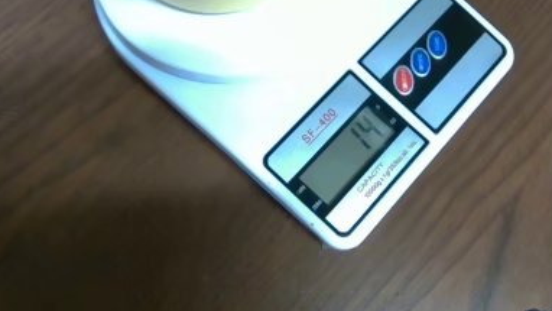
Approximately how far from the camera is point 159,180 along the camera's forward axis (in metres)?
0.245

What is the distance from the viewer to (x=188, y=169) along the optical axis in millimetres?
247

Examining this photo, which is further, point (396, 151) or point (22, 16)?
point (22, 16)

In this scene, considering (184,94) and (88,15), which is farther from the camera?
(88,15)

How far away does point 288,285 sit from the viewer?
22.7cm

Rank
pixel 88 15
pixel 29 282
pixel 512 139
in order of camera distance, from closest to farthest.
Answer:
pixel 29 282 < pixel 512 139 < pixel 88 15

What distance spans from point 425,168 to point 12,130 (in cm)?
22.0

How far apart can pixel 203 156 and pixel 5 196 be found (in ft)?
0.334

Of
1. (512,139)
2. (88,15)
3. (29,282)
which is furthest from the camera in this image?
(88,15)

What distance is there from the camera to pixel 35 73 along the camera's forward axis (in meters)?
0.267

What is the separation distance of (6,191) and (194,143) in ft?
0.321

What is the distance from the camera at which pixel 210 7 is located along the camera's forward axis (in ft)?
0.773

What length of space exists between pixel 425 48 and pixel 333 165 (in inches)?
3.26

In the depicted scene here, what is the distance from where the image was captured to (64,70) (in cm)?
26.7

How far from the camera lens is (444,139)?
23.7cm

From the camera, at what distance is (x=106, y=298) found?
0.226 meters

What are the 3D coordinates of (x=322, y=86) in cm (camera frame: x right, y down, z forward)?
(2.4, -3.5, 23.9)

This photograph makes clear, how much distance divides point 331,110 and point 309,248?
7.0cm

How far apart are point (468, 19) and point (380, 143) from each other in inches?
3.51

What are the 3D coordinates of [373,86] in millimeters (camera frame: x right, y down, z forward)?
(50, -35, 241)

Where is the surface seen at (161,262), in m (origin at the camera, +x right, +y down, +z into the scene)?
(-0.056, 0.053, 0.232)

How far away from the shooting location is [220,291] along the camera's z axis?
22.7 cm
